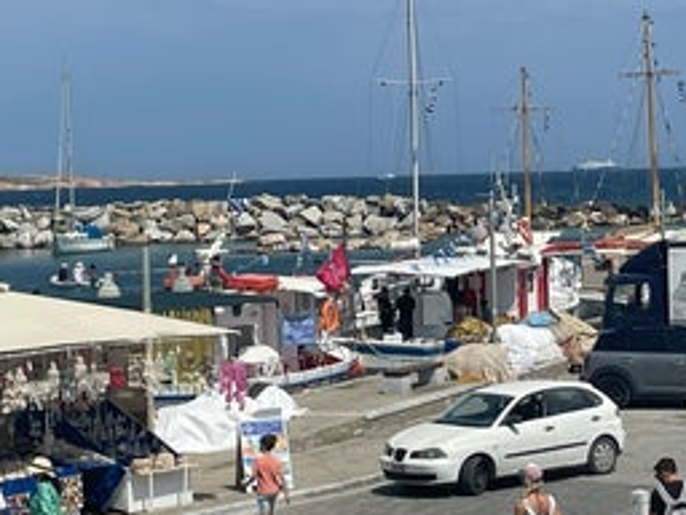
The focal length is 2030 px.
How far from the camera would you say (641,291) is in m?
38.2

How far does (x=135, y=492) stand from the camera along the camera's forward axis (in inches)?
913

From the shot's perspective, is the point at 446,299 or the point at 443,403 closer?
the point at 443,403

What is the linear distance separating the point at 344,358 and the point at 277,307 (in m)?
1.68

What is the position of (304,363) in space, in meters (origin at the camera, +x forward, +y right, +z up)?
(38.11, -0.71, -1.97)

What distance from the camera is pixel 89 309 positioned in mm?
23952

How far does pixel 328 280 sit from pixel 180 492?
1793cm

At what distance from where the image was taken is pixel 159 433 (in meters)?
27.5

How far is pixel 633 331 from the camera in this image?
31728mm

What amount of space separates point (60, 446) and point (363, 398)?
36.1ft

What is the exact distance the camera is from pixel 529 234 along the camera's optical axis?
174 ft

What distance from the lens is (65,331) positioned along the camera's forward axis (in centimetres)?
2277

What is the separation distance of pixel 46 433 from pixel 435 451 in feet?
14.6

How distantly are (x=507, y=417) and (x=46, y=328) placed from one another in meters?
5.43

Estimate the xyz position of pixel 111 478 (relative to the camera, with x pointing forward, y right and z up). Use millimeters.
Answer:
(23198, -2584, -2482)

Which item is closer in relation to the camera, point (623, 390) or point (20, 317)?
point (20, 317)

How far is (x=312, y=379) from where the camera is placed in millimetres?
37248

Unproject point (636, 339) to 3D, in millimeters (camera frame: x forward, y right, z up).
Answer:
(31631, 4596, -1287)

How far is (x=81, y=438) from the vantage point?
2377 cm

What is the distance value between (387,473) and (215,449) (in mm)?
4750

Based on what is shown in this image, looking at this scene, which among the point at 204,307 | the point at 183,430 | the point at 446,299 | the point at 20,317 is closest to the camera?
the point at 20,317

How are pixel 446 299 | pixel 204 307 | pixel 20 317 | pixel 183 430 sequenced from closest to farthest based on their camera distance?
pixel 20 317 → pixel 183 430 → pixel 204 307 → pixel 446 299
